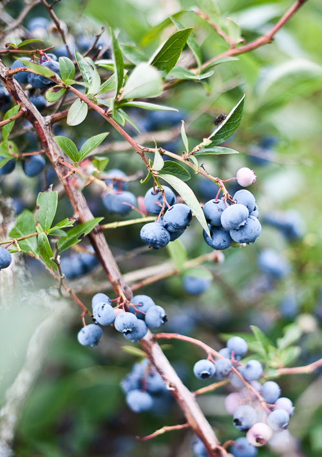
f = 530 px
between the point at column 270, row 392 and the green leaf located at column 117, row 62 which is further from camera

The point at column 270, row 392

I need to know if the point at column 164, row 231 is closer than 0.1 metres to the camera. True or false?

False

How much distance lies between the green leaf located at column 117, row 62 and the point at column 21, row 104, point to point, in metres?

Roughly 0.055 metres

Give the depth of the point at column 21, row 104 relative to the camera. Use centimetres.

Roughly 25.1 centimetres

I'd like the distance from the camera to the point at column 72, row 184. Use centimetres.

Roughly 25.1 centimetres

